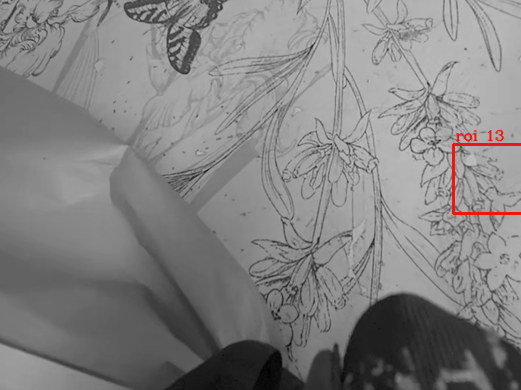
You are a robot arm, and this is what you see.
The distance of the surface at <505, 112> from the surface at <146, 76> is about 209 millimetres.
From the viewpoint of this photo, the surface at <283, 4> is 287 millimetres away.
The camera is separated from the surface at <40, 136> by 212 millimetres.
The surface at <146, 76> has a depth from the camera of 301 millimetres.
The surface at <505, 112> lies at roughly 205 millimetres from the camera.
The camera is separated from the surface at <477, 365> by 69 millimetres.
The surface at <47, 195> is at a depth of 204 millimetres.
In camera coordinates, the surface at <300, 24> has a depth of 274 millimetres.
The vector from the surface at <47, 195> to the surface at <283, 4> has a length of 167 millimetres.
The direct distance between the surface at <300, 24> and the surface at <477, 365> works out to 237 millimetres.
